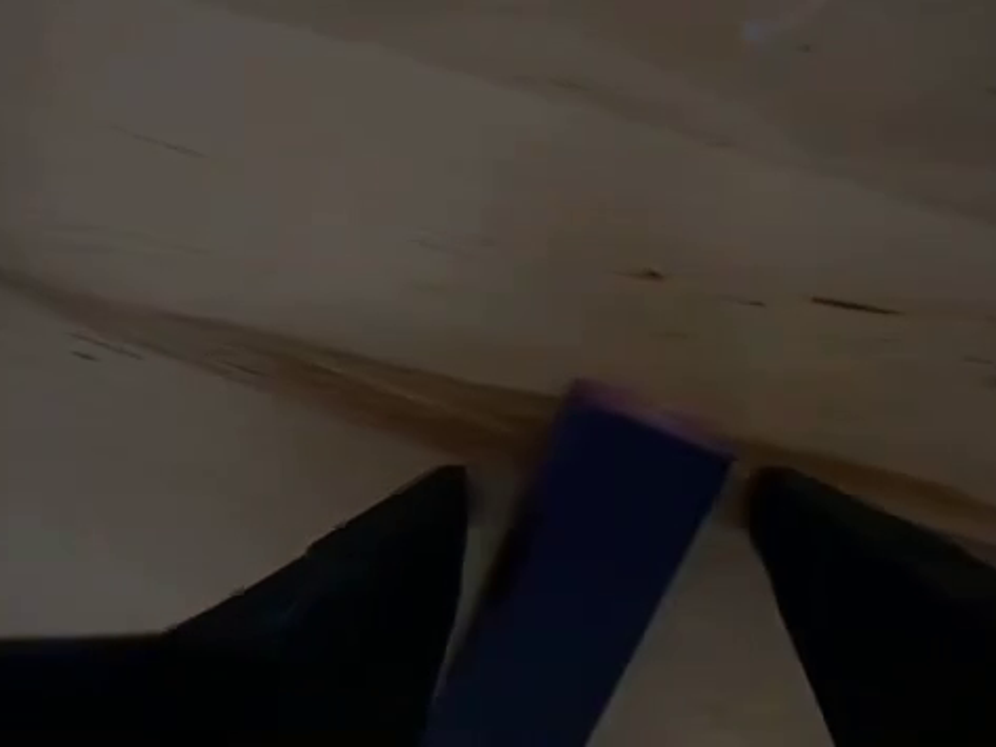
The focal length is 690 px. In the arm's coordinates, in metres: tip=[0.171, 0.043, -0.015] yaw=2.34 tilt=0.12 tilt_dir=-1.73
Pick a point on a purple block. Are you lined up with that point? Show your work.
Purple block: pixel (599, 548)
Spot straight below the gripper: (619, 487)
Error right in the image ≈ -0.004 m
Error up in the image ≈ -0.002 m
Image right, in the arm's axes = (cos(yaw), sin(yaw)) = (cos(2.34), sin(2.34)) = (-0.696, 0.718)
Image up, in the arm's axes = (-sin(yaw), cos(yaw)) = (-0.718, -0.696)
Move = error right × image right + error up × image up = -0.004 × (-0.696, 0.718) + (-0.002) × (-0.718, -0.696) = (0.004, -0.001) m
Target = tip + move = (0.171, 0.043) + (0.004, -0.001) = (0.175, 0.042) m
Length of the move = √(0.004² + (-0.001)²) = 0.004 m
Lined up (within 0.02 m)? 0.004 < 0.02, so yes
